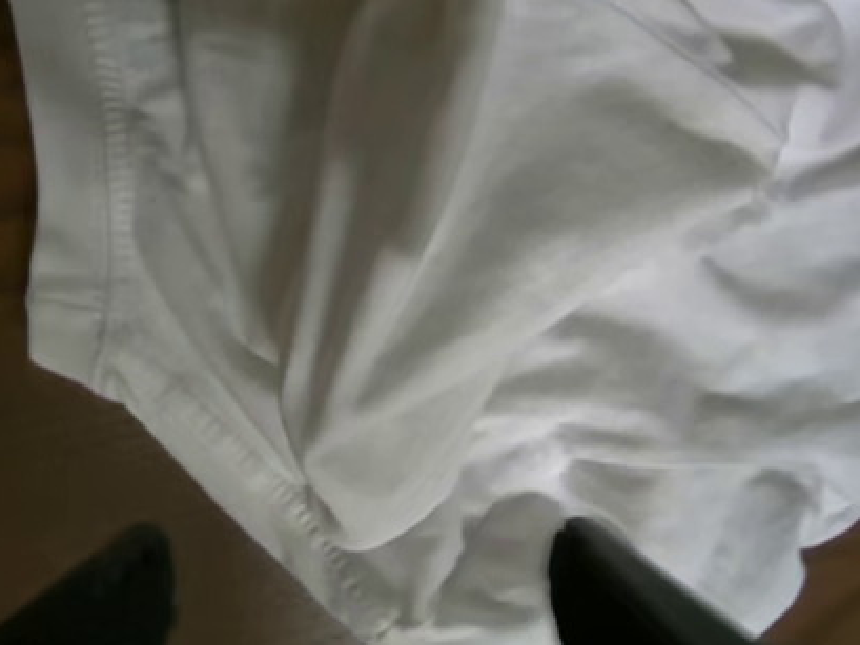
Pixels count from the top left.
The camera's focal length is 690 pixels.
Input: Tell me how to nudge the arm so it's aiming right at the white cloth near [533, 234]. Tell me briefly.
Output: Move the gripper 43mm right and 14mm up.
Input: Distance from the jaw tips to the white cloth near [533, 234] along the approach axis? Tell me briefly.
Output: 92mm in the pointing direction.
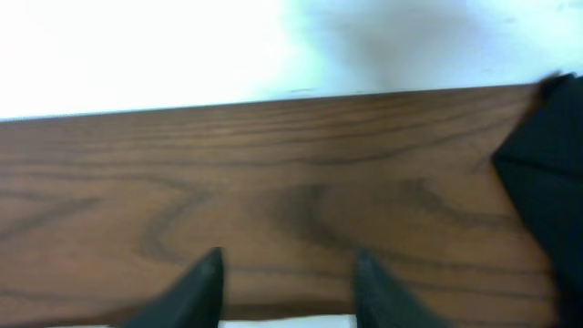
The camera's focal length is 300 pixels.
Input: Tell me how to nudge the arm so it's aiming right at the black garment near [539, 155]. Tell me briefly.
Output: Move the gripper 154mm right and 1mm up.
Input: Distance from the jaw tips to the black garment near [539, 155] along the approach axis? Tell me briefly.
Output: 95mm in the pointing direction.
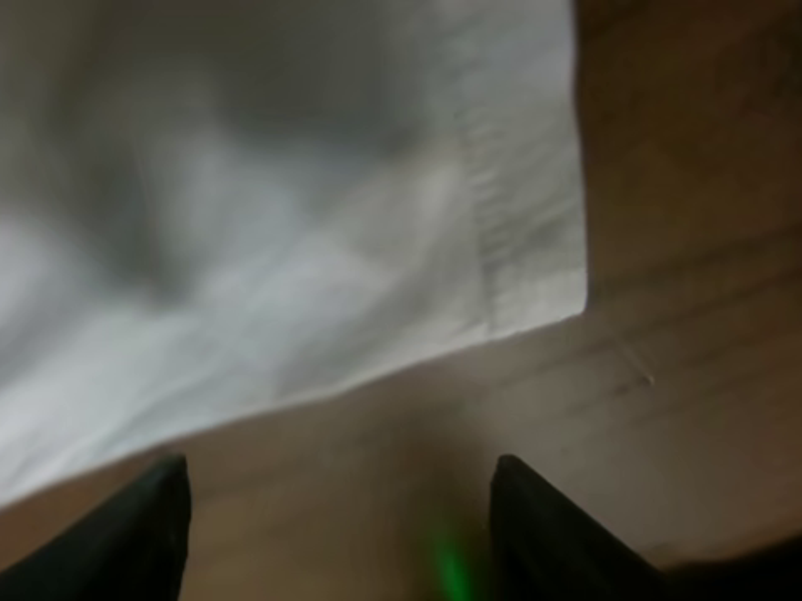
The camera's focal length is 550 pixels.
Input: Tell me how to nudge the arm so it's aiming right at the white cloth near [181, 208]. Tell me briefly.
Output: Move the gripper 30mm left and 44mm up.
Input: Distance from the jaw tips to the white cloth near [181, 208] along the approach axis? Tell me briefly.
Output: 27mm in the pointing direction.
